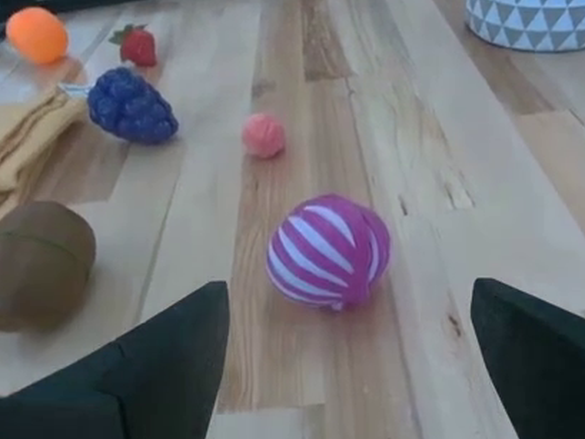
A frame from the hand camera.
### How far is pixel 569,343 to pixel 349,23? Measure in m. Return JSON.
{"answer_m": 0.426}

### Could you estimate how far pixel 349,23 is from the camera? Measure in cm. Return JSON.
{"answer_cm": 44.3}

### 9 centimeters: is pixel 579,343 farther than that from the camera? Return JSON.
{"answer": false}

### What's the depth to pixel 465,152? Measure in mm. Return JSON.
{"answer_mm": 279}

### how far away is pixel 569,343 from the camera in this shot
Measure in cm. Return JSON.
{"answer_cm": 7.1}

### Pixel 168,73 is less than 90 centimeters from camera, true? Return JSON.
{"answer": true}

